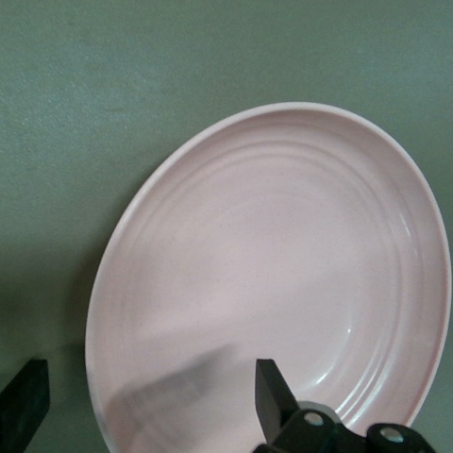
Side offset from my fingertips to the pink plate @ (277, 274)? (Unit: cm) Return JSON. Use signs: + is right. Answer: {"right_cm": 6.2}
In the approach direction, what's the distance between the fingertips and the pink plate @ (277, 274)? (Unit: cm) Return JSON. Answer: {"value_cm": 2.5}
